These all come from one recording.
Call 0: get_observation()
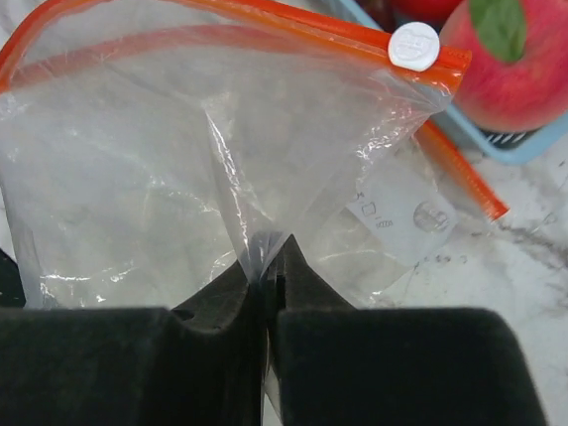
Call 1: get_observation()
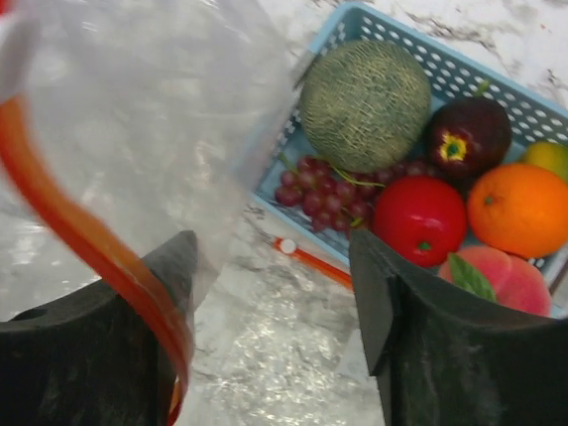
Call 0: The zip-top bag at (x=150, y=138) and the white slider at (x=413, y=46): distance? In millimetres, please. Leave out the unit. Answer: 156
